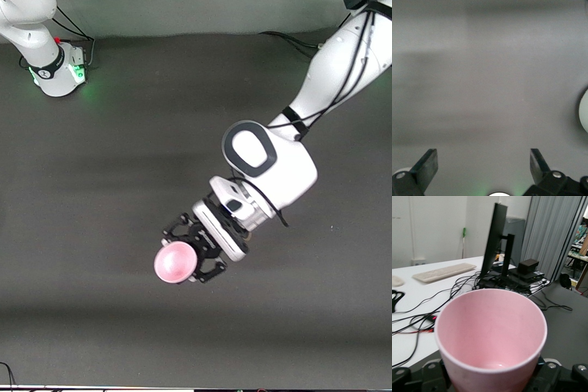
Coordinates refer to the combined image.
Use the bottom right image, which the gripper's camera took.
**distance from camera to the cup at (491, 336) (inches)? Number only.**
6.1

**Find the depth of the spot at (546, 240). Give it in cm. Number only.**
226.7

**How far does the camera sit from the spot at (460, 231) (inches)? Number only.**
98.6

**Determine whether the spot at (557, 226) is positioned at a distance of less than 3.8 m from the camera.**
Yes

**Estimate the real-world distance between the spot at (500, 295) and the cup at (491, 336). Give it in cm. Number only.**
4.6

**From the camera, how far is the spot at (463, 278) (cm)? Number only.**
105.2

